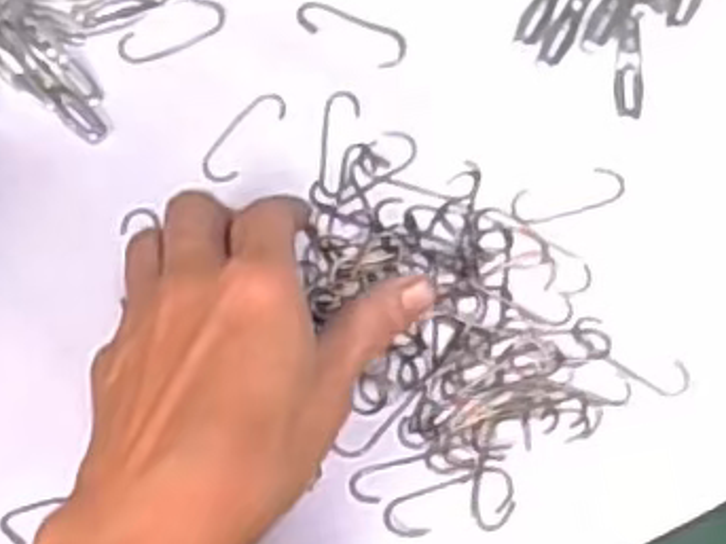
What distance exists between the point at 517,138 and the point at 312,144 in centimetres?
7.7

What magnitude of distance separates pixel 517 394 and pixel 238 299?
0.126 metres

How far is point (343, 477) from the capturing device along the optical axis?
1.327 ft

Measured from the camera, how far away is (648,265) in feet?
1.429

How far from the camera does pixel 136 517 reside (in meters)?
0.301

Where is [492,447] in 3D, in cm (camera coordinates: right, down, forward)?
(4.3, 6.0, 40.9)

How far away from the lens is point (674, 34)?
46.5 cm

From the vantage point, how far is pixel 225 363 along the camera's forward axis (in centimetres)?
32.1

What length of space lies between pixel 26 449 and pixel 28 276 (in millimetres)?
64

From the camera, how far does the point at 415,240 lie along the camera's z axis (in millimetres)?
433

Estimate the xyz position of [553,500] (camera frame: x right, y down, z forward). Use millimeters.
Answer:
(63, 76, 401)

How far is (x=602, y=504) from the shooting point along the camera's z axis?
1.314 feet

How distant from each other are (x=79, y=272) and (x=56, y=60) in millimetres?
85

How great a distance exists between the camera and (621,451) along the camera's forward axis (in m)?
0.408

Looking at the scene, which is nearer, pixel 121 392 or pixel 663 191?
pixel 121 392

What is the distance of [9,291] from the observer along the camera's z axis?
0.419 meters

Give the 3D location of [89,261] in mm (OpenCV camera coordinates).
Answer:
(-100, -4, 425)

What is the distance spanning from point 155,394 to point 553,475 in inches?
5.96

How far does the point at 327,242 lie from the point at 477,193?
5.8 centimetres

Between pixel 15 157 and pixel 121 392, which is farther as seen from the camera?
pixel 15 157

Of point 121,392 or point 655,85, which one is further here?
point 655,85
